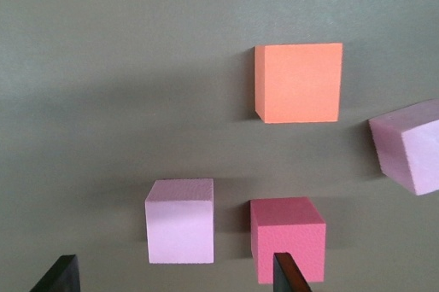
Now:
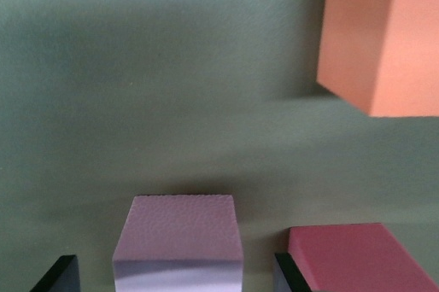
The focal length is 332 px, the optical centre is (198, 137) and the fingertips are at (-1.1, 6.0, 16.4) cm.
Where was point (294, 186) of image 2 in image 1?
[250, 173]
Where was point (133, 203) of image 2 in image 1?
[155, 182]
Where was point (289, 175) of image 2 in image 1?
[246, 166]
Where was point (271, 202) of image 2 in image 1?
[238, 184]
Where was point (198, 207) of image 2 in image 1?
[192, 183]
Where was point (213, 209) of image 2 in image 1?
[201, 184]
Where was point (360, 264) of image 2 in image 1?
[285, 213]
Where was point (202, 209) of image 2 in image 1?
[195, 184]
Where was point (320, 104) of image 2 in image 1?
[258, 122]
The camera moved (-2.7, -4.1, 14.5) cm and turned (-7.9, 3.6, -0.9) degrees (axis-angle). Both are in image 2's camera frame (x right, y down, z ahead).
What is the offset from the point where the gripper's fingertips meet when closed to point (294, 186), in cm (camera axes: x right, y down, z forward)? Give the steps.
In image 1: (250, 173)
Lens distortion: small
With the camera's turn undone = (250, 173) rotated by (7.9, -3.6, 0.9) degrees = (228, 128)
Disparity in x = 228 - 294 = -66 px
Pixels from centre = 228 - 198 = 30 px
Depth = (focal length * move right - pixels from centre * move ahead) / disparity = (332 * (-2.7) - 30 * 14.5) / (-66) = (-896.4 - 435) / (-66) = -1331.4 / (-66) = 20.2 cm
Right of the camera = (x - centre x) * depth / focal length = (294 - 198) * 20.2 / 332 = 5.8 cm
Down from the camera = (y - centre y) * depth / focal length = (186 - 137) * 20.2 / 332 = 3.0 cm
Offset = (right, down, depth) - fingertips = (5.8, 3.0, 20.2) - (-1.1, 6.0, 16.4) = (6.9, -3.0, 3.8) cm
Between the fingers? no
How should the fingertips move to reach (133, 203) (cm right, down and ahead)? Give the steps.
In image 1: (155, 182)
Lens distortion: small
With the camera's turn undone = (155, 182) rotated by (7.9, -3.6, 0.9) degrees = (134, 135)
Disparity in y = 135 - 203 = -68 px
Pixels from centre = 135 - 137 = -2 px
Depth = (focal length * move down - pixels from centre * move ahead) / disparity = (332 * (-4.1) - (-2) * 14.5) / (-68) = (-1361.2 - (-29)) / (-68) = -1332.2 / (-68) = 19.6 cm
Right of the camera = (x - centre x) * depth / focal length = (133 - 198) * 19.6 / 332 = -3.8 cm
Down from the camera = (y - centre y) * depth / focal length = (203 - 137) * 19.6 / 332 = 3.9 cm
Offset = (right, down, depth) - fingertips = (-3.8, 3.9, 19.6) - (-1.1, 6.0, 16.4) = (-2.7, -2.1, 3.2) cm
Between the fingers? no
